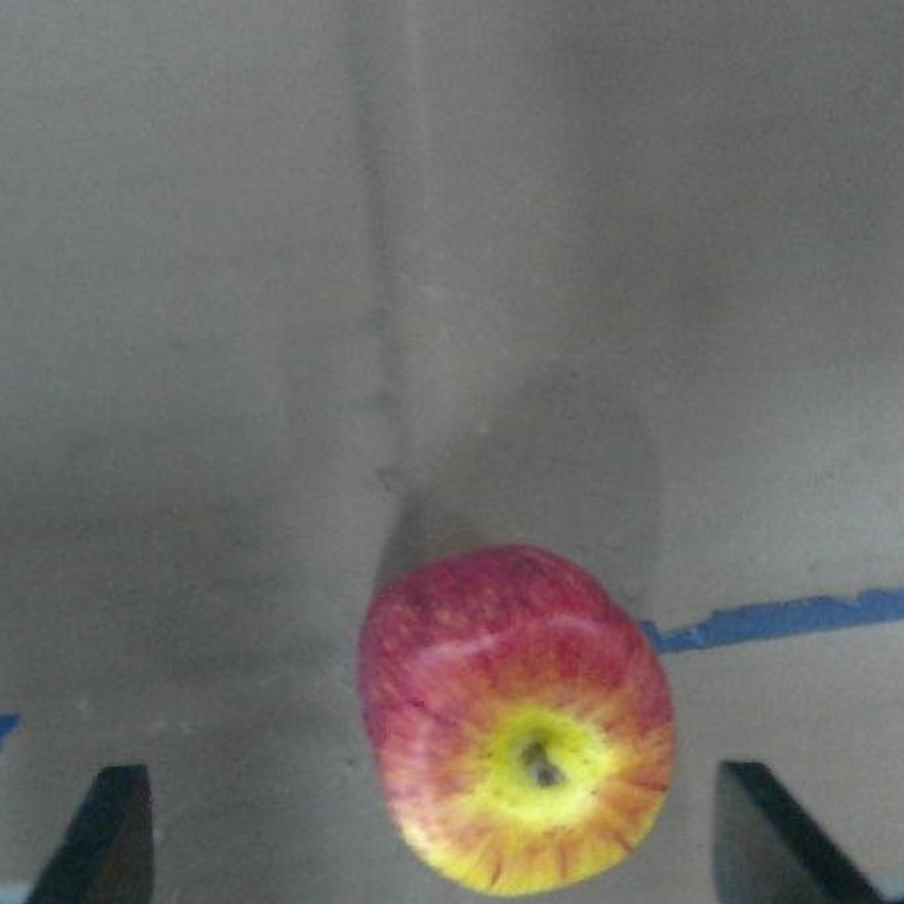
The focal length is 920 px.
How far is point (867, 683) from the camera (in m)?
0.25
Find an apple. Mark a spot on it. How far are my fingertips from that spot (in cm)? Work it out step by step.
Where the fingertips would meet: at (436, 772), depth ≈ 16.0 cm
Apple: at (516, 691), depth ≈ 18.1 cm
Forward = object depth − fingertip depth = 18.1 − 16.0 = 2.1 cm
Right of the fingertips ≈ 1.7 cm
Down from the fingertips ≈ -0.8 cm
Distance = √(forward² + right² + down²) = √(2.1² + 1.7² + (-0.8)²) = 2.8 cm
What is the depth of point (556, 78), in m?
0.22
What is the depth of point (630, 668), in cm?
18.4
